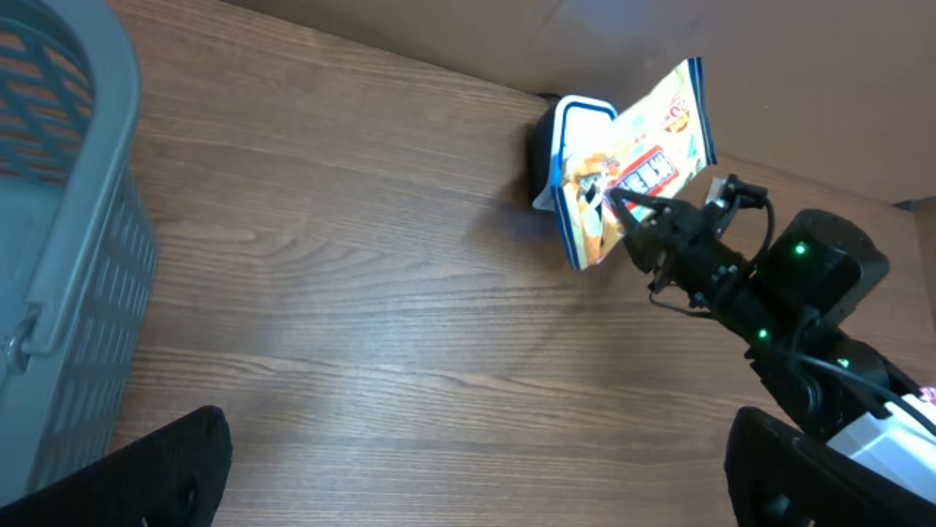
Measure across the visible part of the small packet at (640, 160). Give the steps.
Actual span ~ 19.8 cm
Edges: (561, 228), (703, 106)
Span in pixels = sqrt((703 - 561)**2 + (228 - 106)**2) = 187 px
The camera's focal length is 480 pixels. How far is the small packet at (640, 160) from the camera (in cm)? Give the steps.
Distance from the camera = focal length * actual span / span in pixels = 480 * 19.8 / 187 = 50.8 cm
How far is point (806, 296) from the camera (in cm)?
37.2
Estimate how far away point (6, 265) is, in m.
0.402
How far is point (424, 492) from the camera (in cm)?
48.9
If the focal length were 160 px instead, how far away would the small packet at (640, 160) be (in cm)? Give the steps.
Distance from the camera = focal length * actual span / span in pixels = 160 * 19.8 / 187 = 16.9 cm
